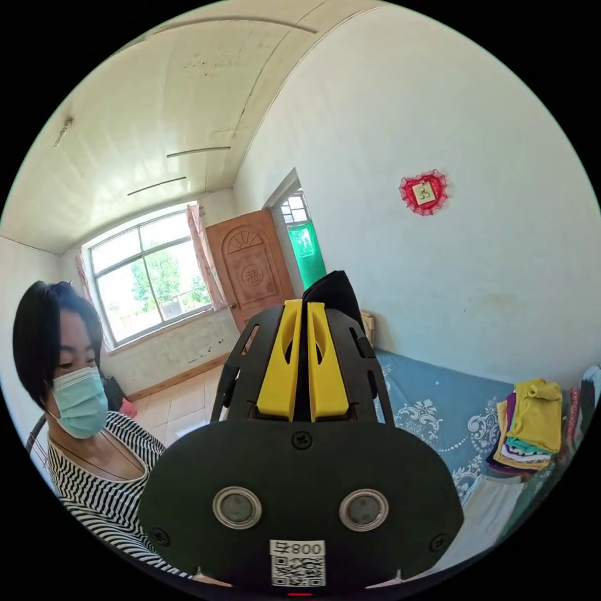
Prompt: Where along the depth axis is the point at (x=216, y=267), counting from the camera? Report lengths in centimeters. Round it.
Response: about 210 centimeters

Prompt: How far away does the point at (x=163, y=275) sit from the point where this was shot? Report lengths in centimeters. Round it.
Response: about 266 centimeters

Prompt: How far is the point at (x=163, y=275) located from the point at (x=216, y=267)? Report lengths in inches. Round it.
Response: about 61 inches

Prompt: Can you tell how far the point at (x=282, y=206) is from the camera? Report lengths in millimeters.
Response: about 2098 millimeters

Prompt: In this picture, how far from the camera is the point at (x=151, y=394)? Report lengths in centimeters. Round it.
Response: about 240 centimeters

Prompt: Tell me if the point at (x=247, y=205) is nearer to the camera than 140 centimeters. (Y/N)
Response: N

